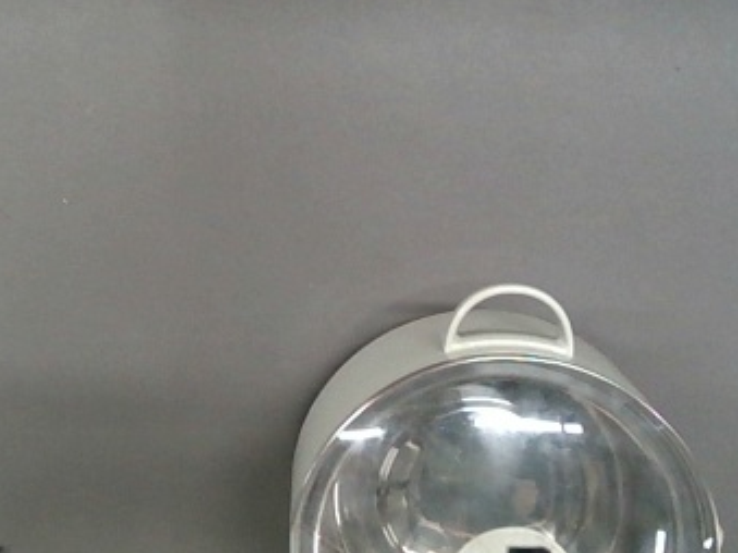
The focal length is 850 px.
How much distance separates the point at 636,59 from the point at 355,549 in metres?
0.374

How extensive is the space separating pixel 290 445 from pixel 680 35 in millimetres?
384

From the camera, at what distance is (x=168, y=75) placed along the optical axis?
561 millimetres

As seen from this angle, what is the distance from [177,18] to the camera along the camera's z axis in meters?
0.556

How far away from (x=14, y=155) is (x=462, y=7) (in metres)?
0.320

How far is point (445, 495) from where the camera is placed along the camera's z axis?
59.4cm

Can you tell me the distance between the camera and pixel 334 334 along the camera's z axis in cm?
59.2

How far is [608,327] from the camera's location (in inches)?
23.65

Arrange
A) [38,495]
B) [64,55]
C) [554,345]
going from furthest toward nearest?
[38,495]
[64,55]
[554,345]

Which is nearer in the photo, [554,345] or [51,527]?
[554,345]

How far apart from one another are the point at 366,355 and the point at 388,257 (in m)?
0.078

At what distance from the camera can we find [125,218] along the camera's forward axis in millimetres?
573

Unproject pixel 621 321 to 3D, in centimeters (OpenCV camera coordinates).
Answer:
(17.4, 3.1, 60.0)

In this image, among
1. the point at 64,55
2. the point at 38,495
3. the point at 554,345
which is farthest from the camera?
the point at 38,495

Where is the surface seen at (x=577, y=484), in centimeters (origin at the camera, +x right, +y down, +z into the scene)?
(13.7, 13.8, 57.1)

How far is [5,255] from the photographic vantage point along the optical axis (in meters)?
0.572

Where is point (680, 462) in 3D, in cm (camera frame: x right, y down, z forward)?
(17.3, 10.4, 48.5)

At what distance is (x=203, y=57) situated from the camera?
0.560 m

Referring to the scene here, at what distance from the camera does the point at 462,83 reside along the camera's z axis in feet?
1.876

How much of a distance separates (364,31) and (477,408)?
0.869ft

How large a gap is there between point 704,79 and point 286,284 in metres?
0.312
